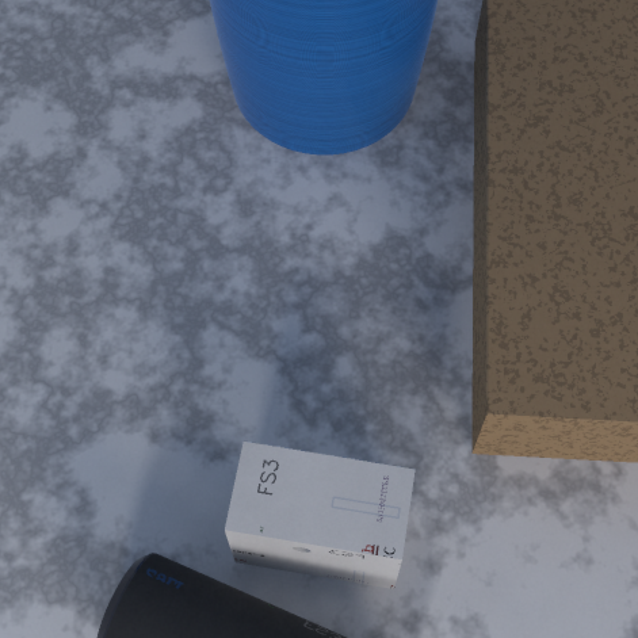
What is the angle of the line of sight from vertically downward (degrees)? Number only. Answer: 24
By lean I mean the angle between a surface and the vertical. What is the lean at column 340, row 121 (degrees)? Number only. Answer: 5
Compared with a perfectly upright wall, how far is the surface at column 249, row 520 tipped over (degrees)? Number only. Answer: 90
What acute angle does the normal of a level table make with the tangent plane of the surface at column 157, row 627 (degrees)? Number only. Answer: 78
